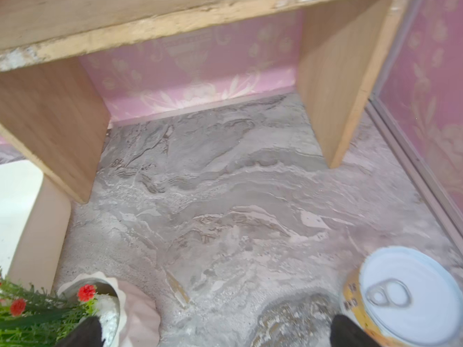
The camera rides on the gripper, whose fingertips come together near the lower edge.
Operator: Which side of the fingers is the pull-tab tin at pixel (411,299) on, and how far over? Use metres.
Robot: Right 0.161m
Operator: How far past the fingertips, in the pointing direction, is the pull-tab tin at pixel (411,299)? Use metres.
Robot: 0.076m
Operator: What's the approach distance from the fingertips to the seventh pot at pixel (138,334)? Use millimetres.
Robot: 77mm
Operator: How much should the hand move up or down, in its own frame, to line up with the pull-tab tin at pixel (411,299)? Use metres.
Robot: Down 0.069m
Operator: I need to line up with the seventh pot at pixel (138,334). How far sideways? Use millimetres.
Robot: Left 69mm
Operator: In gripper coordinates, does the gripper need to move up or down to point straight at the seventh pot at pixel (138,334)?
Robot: Down
